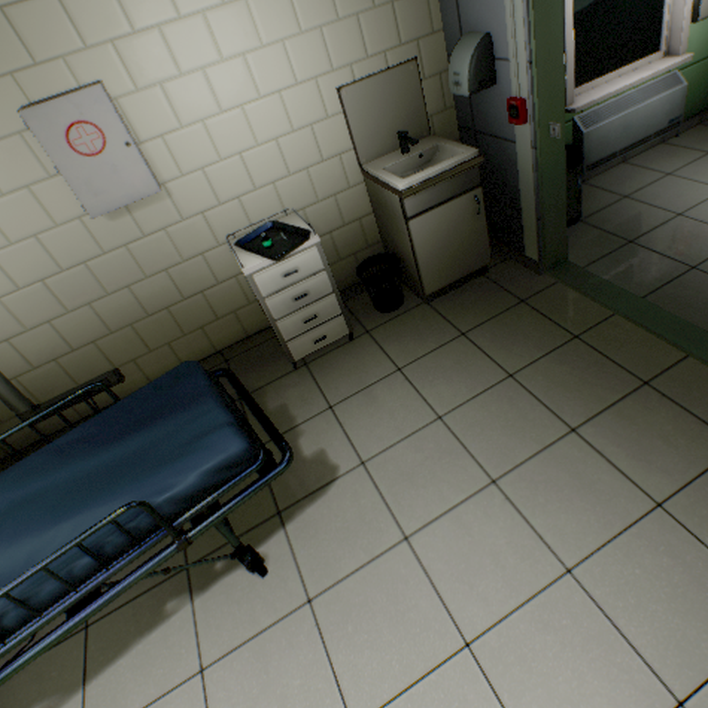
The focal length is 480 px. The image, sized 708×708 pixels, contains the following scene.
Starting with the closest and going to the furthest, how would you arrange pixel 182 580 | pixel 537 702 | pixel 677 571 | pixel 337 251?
pixel 537 702 < pixel 677 571 < pixel 182 580 < pixel 337 251

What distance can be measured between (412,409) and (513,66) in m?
2.08

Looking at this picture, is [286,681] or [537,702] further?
[286,681]

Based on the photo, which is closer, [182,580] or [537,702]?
[537,702]

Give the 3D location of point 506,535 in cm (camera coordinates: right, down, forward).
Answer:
(68, 80, 215)

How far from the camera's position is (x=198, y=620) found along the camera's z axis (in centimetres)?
232

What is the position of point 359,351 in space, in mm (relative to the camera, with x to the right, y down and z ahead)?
(53, -31, 3354)

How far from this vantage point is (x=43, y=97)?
8.13 feet

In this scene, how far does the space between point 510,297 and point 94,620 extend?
9.83ft

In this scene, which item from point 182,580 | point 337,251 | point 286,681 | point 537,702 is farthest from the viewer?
point 337,251

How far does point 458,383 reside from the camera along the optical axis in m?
2.87

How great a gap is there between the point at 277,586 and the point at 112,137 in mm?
2395

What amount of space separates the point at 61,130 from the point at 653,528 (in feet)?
10.9

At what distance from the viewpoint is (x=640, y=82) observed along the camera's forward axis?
3715 millimetres

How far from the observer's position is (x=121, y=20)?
2410mm

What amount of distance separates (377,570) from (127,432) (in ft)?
4.09

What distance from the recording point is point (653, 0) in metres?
3.60

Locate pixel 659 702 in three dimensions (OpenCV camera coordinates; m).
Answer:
(1.02, 1.15, 1.61)

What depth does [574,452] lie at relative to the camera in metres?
2.32

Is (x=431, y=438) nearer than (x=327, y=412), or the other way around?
(x=431, y=438)

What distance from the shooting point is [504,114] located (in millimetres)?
2863

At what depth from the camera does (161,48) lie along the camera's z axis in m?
2.53

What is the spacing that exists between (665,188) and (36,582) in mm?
4668
